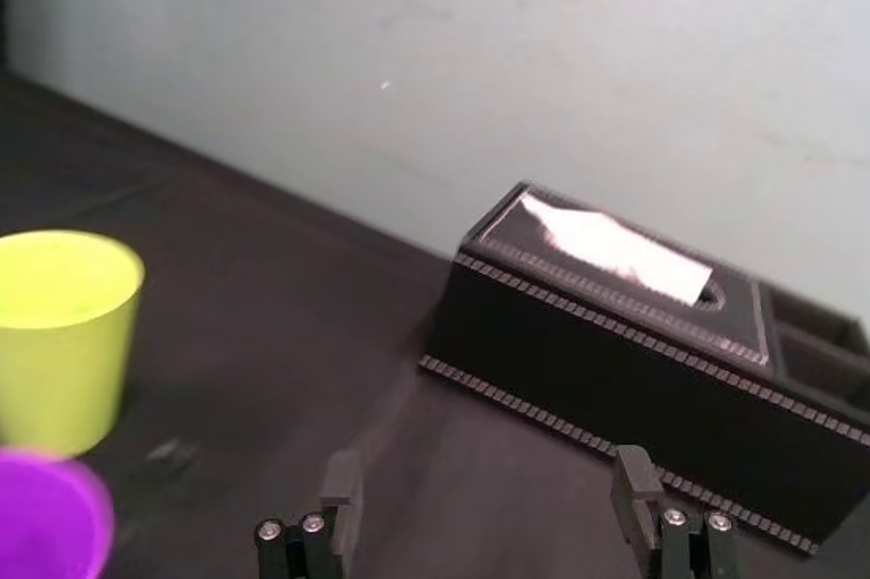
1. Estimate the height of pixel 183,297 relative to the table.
0.0 cm
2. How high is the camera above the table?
24.2 cm
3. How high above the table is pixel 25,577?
3.6 cm
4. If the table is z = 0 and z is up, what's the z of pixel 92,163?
0.0 cm
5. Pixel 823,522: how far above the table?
3.0 cm
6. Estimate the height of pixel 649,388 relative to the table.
6.1 cm
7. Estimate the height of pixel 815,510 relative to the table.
3.5 cm
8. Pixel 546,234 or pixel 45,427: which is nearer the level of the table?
Pixel 45,427
